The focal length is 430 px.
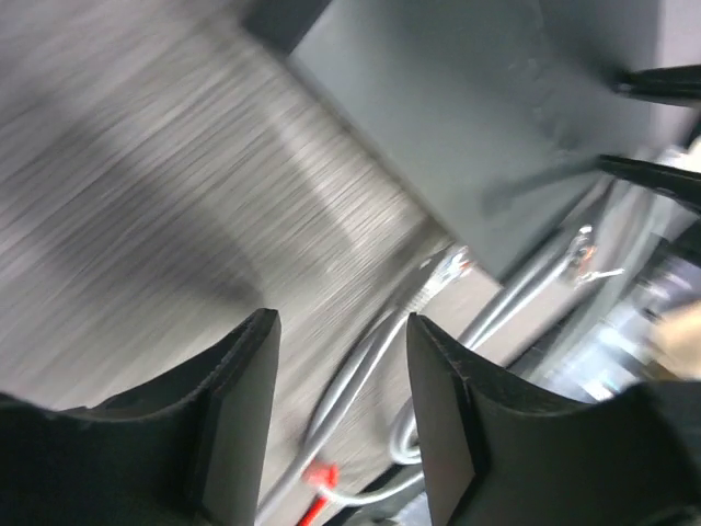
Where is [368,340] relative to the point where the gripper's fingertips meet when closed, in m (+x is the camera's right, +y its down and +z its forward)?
(0.011, 0.017, 0.055)

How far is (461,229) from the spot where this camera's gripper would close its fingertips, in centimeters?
5.3

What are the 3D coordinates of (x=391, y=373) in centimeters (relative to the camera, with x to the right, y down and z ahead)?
(2.4, 6.3, 25.3)

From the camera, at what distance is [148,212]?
0.11m

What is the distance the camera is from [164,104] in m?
0.10

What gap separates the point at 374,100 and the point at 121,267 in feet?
0.27

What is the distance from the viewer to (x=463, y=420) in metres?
0.08

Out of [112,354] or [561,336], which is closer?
[112,354]

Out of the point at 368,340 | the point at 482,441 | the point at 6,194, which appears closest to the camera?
the point at 482,441

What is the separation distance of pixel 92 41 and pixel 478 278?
20.6cm

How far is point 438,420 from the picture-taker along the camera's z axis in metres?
0.10

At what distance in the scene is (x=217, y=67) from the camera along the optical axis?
102 millimetres

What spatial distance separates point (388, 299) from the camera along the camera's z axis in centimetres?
20.3

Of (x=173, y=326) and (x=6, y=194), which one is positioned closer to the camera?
(x=6, y=194)

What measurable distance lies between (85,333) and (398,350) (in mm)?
158

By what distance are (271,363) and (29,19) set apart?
3.85 inches

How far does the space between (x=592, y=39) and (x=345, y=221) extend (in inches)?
3.81

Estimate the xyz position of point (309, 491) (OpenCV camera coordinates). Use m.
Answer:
(-0.029, 0.155, 0.294)

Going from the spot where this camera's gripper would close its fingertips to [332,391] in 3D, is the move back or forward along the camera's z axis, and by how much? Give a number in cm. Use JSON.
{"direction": "forward", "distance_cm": 7.2}

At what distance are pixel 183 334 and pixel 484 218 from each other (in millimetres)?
115

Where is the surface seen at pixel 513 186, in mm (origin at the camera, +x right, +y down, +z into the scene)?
(59, -29, 156)

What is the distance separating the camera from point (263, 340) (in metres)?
0.12

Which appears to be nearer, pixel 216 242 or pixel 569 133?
pixel 216 242

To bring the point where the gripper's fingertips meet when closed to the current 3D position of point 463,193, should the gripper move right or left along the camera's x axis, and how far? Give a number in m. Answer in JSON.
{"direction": "right", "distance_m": 0.041}

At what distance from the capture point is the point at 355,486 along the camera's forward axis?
0.34 metres

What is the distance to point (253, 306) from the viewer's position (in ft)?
0.51

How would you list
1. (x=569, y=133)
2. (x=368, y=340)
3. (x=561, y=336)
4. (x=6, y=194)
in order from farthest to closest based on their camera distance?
(x=561, y=336)
(x=368, y=340)
(x=569, y=133)
(x=6, y=194)
